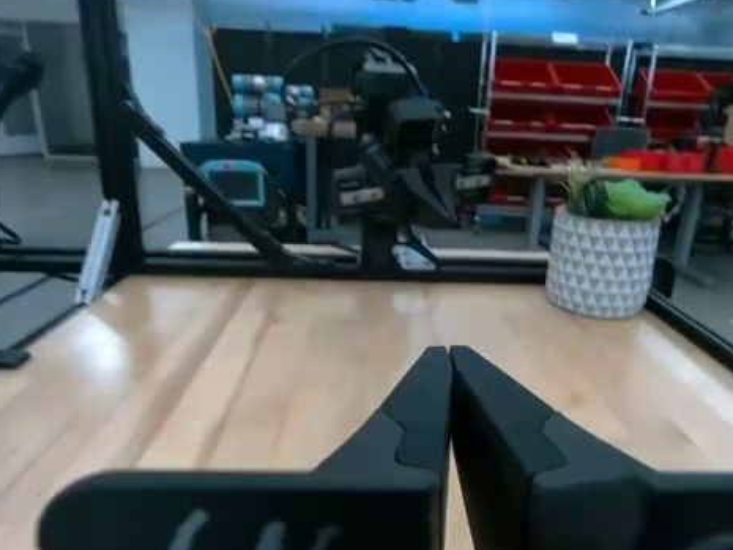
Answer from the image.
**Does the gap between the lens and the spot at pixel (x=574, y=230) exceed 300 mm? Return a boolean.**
true

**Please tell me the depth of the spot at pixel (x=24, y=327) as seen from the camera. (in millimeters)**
651

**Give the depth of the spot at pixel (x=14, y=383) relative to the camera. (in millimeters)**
464

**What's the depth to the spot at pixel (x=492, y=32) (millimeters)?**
3961

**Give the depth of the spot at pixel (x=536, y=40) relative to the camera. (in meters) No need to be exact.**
3.97

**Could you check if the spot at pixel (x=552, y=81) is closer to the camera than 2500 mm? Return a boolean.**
false

